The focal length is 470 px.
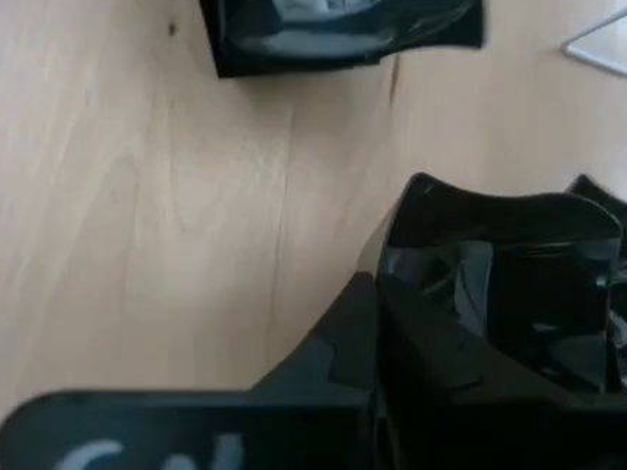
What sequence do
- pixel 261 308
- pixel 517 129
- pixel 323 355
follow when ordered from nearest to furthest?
pixel 323 355 → pixel 261 308 → pixel 517 129

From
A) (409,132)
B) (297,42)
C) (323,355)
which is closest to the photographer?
(323,355)

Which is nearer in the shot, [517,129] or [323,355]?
[323,355]

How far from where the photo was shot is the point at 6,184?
0.433 feet

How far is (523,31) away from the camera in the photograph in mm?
227

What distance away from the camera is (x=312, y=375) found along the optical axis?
6.2 cm

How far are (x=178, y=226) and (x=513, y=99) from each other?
165 millimetres

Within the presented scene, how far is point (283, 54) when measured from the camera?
12.3 centimetres

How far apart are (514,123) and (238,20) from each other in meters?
0.15

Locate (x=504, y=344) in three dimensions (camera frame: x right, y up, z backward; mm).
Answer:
(56, -32, -135)

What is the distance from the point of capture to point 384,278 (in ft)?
0.34

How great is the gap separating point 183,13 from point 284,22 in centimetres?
5.3

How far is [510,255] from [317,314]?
0.220ft

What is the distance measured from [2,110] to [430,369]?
0.14 metres

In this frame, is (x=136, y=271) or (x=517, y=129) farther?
(x=517, y=129)

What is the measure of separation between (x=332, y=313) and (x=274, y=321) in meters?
0.08

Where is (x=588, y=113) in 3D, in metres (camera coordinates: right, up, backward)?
(0.145, 0.064, -0.240)

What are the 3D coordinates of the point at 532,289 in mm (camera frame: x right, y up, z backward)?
(65, -16, -138)

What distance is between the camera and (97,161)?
0.466 feet

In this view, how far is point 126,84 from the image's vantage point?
0.15 metres

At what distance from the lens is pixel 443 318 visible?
3.19 inches

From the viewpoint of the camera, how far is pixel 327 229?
0.17 m

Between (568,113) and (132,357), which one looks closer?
(132,357)
